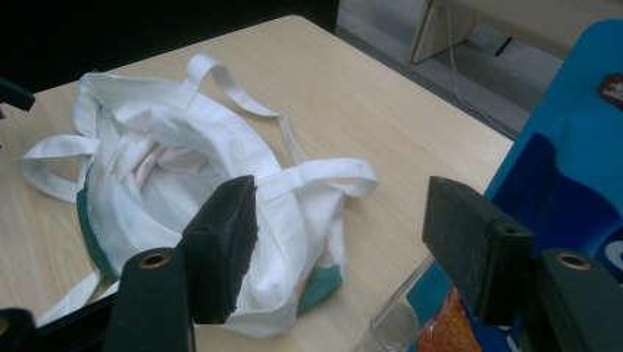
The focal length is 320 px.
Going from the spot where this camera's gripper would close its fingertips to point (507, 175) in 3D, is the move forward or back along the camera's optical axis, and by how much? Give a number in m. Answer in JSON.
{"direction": "forward", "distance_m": 0.047}

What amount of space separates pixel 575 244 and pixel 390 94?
415 millimetres

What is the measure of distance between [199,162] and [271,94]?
175mm

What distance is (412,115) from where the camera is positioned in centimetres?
48.4

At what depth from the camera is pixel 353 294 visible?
12.03 inches

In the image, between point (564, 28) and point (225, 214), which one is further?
point (564, 28)

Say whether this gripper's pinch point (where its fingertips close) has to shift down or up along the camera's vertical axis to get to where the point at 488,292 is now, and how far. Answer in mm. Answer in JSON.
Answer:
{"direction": "down", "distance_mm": 20}

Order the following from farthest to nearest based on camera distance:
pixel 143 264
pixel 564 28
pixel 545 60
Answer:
pixel 545 60 > pixel 564 28 > pixel 143 264

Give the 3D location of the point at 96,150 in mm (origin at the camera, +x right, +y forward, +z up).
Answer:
(-211, 312, 25)

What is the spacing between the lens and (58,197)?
350 millimetres

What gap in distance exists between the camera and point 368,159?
1.379 ft

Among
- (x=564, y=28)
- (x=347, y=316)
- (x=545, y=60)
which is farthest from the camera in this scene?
(x=545, y=60)

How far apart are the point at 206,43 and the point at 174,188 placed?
1.097 ft

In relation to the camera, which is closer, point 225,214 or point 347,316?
point 225,214

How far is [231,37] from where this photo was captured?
59.7cm

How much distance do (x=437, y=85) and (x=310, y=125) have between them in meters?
1.44

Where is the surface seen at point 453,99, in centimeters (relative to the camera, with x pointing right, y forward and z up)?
(71.6, 159.9, 38.8)

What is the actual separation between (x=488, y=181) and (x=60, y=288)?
1.589 feet

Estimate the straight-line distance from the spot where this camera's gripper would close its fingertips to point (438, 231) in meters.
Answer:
0.04

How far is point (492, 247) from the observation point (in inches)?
2.72

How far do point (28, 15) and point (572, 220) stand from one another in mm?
839

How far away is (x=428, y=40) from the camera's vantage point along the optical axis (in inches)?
67.42

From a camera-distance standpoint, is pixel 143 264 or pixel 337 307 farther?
pixel 337 307

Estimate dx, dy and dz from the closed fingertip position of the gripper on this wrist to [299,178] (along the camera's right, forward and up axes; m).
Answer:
(-0.020, 0.180, 0.005)

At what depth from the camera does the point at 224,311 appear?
7.1 cm

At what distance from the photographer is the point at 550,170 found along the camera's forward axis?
0.461ft

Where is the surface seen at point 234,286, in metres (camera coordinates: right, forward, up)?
(-0.018, 0.074, -0.026)
